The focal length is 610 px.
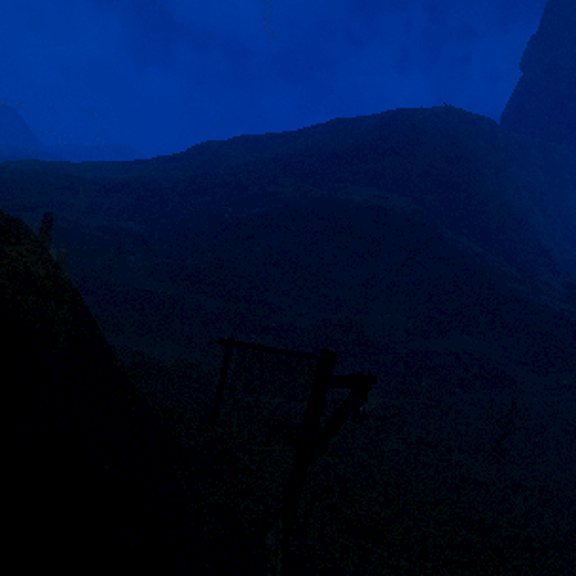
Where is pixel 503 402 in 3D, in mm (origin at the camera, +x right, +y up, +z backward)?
(9739, -5224, -27414)

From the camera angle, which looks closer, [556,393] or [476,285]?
[556,393]

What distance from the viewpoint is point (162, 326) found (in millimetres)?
29248

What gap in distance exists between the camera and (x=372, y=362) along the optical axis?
2986cm

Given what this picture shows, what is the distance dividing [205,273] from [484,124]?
1760 inches

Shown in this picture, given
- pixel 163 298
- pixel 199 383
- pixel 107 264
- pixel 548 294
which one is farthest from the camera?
pixel 548 294

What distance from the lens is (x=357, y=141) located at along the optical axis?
55.7 meters

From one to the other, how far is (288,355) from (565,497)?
8.52 metres

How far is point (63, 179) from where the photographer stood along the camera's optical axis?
169 feet

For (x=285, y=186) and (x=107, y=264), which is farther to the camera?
(x=285, y=186)

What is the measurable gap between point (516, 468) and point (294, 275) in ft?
70.5

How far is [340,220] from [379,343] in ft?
40.7

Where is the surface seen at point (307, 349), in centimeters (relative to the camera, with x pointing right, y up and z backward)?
(97, -310, -3015)

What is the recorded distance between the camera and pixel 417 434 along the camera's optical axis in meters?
19.6

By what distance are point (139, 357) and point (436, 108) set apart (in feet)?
175

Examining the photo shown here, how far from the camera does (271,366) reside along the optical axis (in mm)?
15453

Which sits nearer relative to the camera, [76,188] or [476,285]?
[476,285]

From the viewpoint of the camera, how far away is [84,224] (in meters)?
43.0

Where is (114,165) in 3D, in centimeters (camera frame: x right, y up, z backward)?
(-1744, 1213, -6187)

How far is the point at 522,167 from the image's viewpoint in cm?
7003

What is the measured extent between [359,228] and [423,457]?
2529 cm

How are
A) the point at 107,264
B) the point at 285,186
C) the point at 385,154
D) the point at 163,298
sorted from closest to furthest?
the point at 163,298 → the point at 107,264 → the point at 285,186 → the point at 385,154

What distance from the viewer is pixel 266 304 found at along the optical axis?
1355 inches
